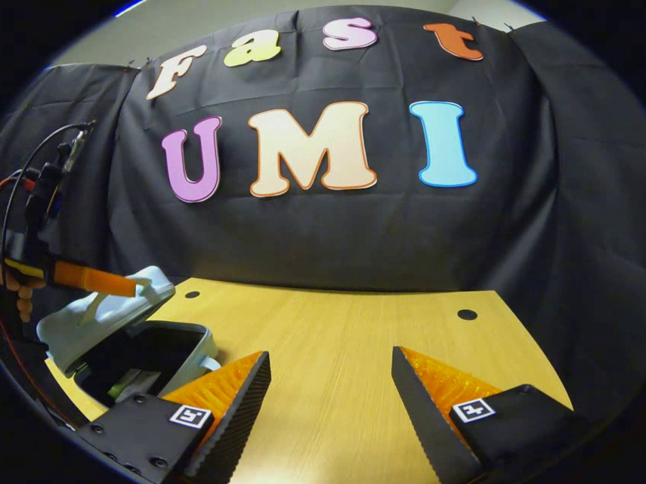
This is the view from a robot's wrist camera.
> Need to know how much deeper the surface at 527,188 is than the wooden table at 344,349. Report lengths in cm.
7.5 cm
> depth of the surface at 391,241
Report lengths in cm.
66.1 cm
> What distance separates the wooden table at 344,349 from the surface at 360,154 (cm)?
55.7 cm
> How far off is the surface at 159,251 from the surface at 188,317 (cm)?
41.2 cm
> Which is nearer to us in this shot, the surface at 170,246 or the surface at 371,259?
the surface at 371,259
